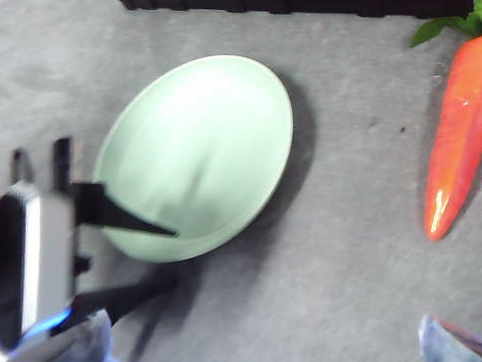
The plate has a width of 204 mm.
